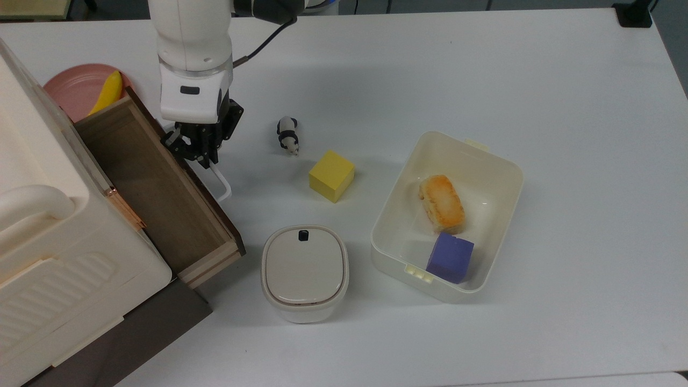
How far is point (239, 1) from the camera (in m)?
0.57
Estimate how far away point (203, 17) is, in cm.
49.7
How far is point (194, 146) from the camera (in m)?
0.72
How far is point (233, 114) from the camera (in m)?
0.72
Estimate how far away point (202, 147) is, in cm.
69.9
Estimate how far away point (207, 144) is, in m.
0.70
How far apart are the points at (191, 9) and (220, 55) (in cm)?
7.7
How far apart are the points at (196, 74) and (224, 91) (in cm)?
4.4
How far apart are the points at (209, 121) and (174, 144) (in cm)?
12.7
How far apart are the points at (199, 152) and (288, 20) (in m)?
0.24
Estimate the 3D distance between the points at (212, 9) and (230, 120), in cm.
24.3
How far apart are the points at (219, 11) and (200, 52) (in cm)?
5.5
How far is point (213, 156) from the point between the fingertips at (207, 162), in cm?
2.0
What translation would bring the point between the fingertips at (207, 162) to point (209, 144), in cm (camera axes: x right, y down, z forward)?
1.0, -2.5, -2.8
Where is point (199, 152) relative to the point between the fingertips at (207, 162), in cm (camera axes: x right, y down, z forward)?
0.3, -1.1, -5.4
